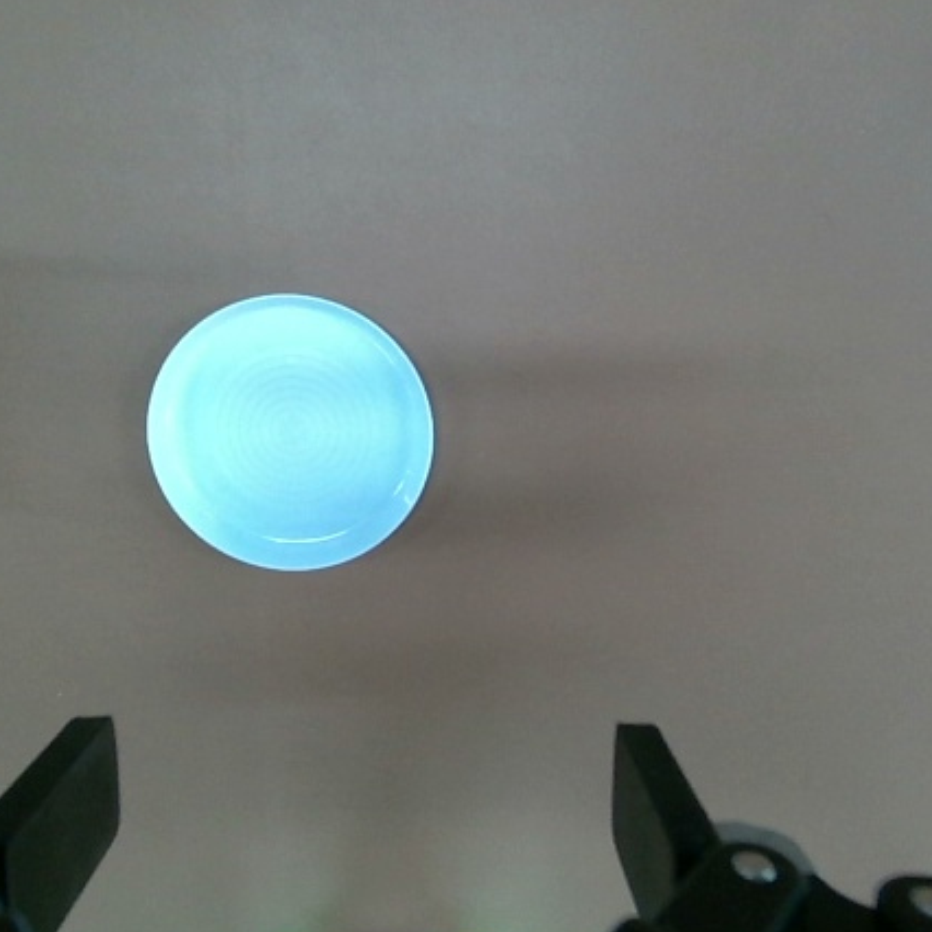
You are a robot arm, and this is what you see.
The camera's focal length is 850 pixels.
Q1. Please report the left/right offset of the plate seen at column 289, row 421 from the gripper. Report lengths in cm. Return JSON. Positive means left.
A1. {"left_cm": 7.8}

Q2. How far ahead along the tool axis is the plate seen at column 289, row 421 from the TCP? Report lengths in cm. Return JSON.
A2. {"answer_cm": 40.6}

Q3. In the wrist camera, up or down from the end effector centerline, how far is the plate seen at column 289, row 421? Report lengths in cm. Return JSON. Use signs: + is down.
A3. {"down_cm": -2.3}

